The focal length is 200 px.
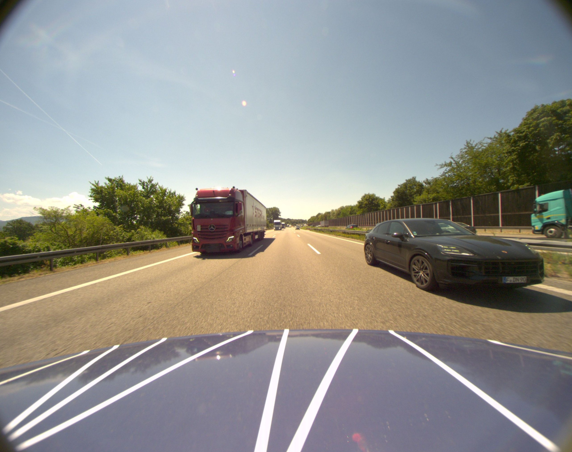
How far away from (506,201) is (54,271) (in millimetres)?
42454

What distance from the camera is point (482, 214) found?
2959cm

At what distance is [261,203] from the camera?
69.4 ft

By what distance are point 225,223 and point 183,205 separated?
18435mm

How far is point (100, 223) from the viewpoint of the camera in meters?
15.0

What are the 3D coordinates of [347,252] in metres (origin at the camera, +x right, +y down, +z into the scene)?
(3.12, 1.35, 10.34)

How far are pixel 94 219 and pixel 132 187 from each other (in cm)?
786

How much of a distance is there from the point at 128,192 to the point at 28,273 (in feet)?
42.6

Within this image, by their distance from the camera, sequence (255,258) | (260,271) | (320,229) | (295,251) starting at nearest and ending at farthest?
1. (260,271)
2. (255,258)
3. (295,251)
4. (320,229)

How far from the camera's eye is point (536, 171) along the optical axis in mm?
22171

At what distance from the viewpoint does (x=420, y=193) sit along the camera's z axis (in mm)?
46035

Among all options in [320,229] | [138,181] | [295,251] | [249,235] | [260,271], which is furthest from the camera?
[320,229]

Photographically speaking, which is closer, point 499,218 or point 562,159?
point 562,159

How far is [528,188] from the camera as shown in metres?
23.8

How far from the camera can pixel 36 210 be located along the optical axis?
12284mm

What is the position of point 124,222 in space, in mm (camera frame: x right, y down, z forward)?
(-15745, -321, 19924)

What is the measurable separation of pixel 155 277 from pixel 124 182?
879 inches

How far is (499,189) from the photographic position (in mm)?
28243

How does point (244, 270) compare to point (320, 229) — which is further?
point (320, 229)

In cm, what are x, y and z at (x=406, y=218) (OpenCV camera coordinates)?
(2797, -165, 4710)

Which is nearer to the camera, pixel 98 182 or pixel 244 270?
pixel 244 270

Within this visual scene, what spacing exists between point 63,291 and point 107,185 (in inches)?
785

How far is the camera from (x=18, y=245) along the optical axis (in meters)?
9.77
